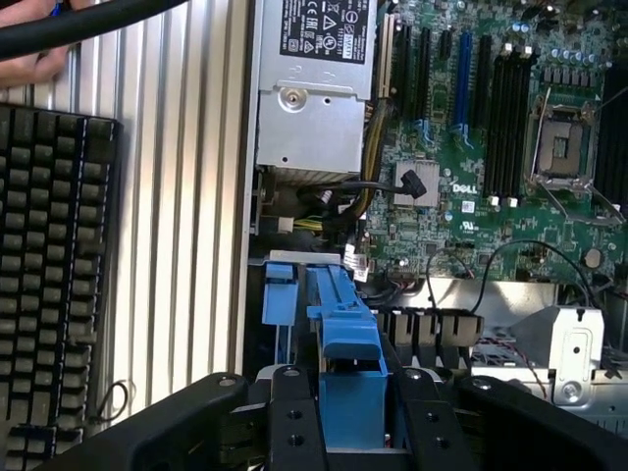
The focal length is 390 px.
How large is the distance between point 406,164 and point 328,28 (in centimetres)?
17.8

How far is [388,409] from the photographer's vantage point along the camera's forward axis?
0.114 m

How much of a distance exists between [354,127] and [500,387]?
0.170 m

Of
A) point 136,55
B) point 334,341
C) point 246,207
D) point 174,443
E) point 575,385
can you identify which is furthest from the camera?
point 136,55

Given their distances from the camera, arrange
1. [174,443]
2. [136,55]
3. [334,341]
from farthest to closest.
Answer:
[136,55], [334,341], [174,443]

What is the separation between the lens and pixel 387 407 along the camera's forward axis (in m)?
0.114

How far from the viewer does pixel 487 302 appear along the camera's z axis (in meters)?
0.418

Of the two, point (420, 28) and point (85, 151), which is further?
point (420, 28)

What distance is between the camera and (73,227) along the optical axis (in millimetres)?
346

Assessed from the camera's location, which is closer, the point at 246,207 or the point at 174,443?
the point at 174,443

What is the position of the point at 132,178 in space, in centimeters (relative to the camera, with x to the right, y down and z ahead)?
(-17.9, -6.1, 38.1)

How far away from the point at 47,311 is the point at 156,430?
0.336 metres

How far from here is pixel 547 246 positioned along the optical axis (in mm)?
390

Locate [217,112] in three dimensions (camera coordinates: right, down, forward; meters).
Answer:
(-0.096, -0.127, 0.384)

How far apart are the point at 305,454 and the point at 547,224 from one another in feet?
1.392

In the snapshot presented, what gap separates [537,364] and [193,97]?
407mm

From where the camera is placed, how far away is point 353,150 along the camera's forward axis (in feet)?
0.761

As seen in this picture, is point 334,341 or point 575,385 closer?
point 334,341

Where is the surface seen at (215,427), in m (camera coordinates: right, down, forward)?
(-0.024, 0.046, 0.094)

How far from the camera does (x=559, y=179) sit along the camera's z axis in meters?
0.401

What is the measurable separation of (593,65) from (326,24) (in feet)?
1.115

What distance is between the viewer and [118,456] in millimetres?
73

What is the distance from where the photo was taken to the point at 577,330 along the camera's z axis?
33.1cm
